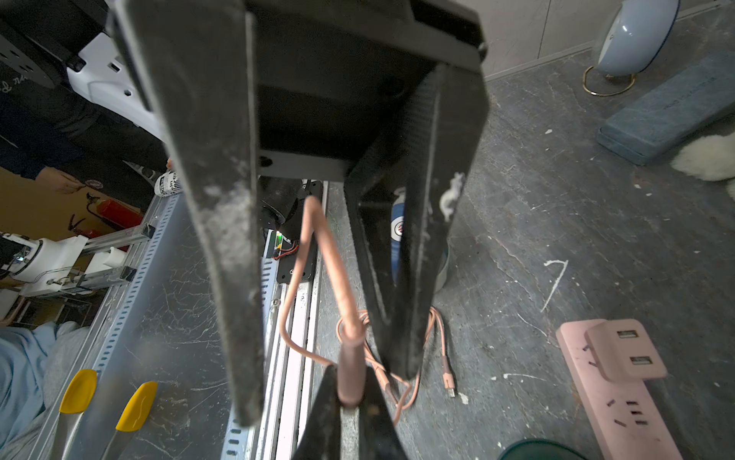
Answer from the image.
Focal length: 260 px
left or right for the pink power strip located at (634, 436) right
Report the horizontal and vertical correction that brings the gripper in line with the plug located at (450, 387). right: 0.106 m / down: 0.188 m
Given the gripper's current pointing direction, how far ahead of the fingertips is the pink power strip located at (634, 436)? ~0.059 m
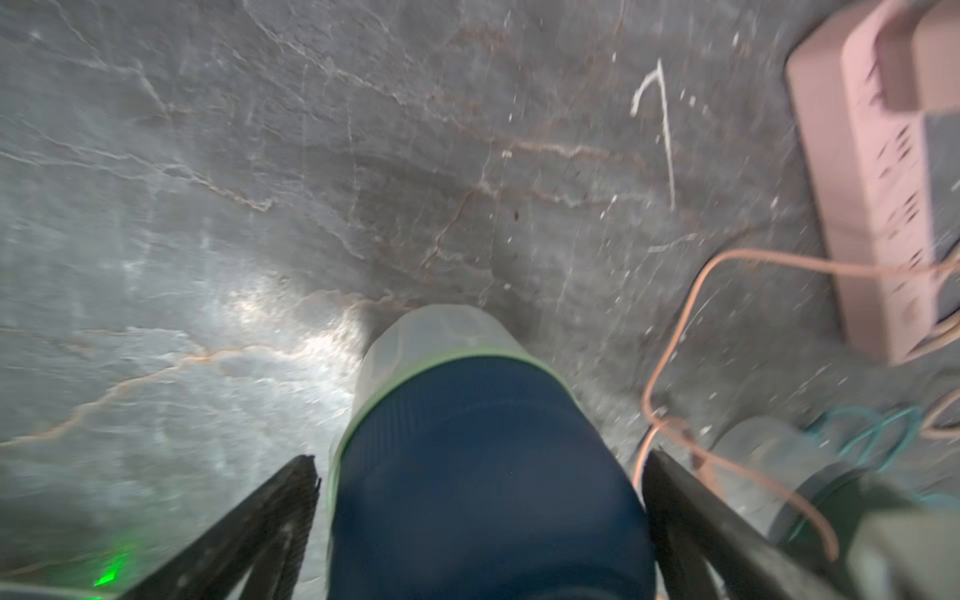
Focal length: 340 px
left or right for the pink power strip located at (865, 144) right
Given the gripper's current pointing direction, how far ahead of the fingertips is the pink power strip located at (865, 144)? ~0.126 m
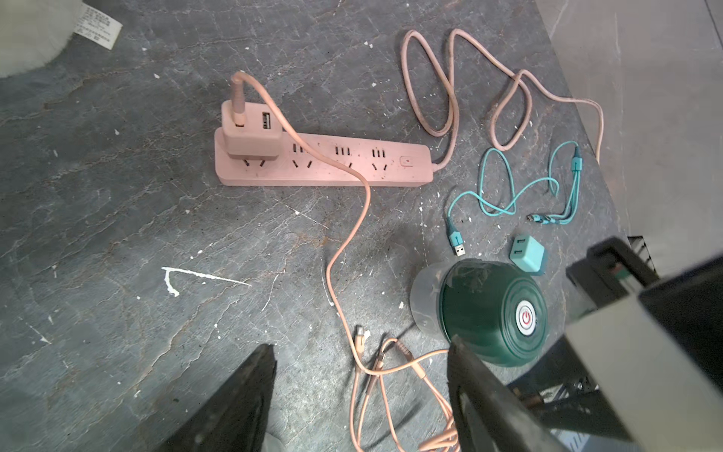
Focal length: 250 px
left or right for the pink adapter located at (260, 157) left
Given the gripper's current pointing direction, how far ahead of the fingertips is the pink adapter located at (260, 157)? ~0.151 m
